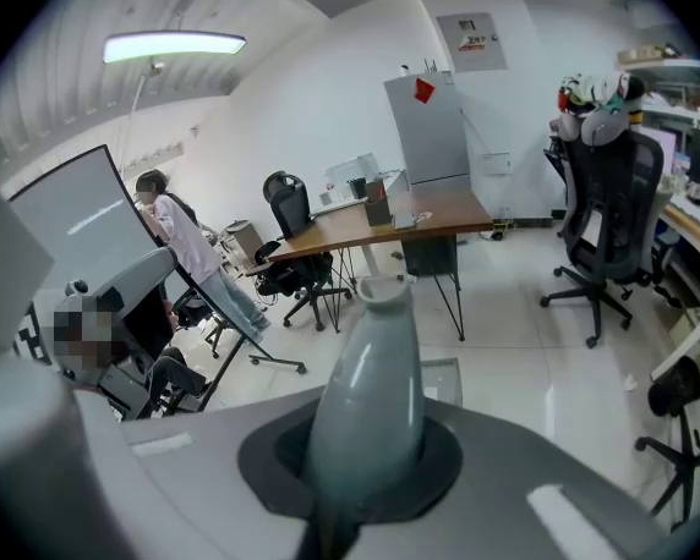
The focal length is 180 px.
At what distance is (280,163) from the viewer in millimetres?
2219

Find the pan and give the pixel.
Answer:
[442, 378]

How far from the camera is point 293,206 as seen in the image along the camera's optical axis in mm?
1127

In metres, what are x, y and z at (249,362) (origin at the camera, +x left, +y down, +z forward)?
(0.885, 0.705, 1.410)

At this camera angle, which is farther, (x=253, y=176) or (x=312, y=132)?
(x=253, y=176)

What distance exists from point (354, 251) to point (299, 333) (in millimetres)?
1237

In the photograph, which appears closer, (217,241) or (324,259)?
(324,259)

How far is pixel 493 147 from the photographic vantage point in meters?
1.24

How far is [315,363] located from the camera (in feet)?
3.92

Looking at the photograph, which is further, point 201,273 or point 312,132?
point 312,132

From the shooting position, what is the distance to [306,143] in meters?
1.97

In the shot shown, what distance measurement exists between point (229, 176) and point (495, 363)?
3.92 m

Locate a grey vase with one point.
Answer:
(368, 371)

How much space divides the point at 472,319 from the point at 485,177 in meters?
1.46

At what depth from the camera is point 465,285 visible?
1.26 metres

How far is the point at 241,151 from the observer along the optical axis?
2.21 m

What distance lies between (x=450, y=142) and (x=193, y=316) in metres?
2.67

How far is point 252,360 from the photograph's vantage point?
1340mm

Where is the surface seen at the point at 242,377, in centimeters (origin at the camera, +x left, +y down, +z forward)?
(89.2, 78.7, 129.1)
